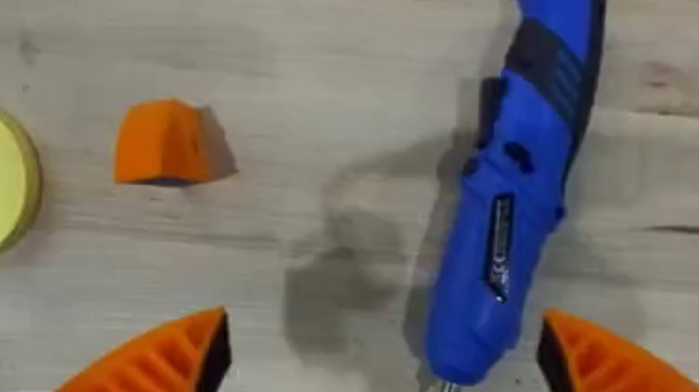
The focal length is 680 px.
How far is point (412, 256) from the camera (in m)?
0.367
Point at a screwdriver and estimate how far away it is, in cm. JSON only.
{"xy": [535, 101], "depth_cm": 32.0}
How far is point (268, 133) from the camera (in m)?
0.360
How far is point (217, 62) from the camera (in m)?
0.355
